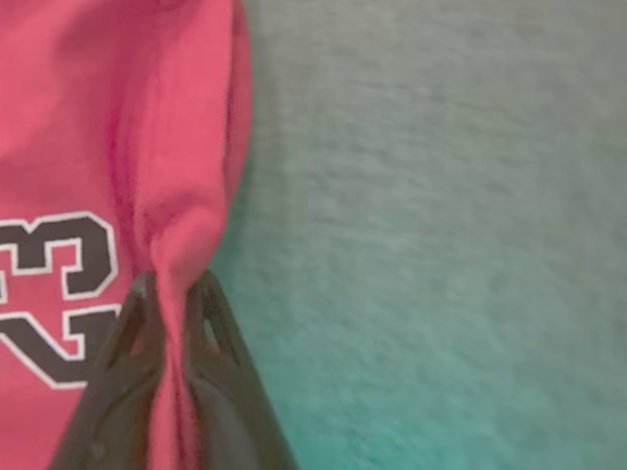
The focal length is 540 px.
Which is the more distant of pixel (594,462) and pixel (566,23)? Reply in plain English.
Pixel (566,23) lies farther out.
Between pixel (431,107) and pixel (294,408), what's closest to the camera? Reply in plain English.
Pixel (294,408) is nearer.
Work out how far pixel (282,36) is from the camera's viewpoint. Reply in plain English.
Somewhere near 13.9 cm.
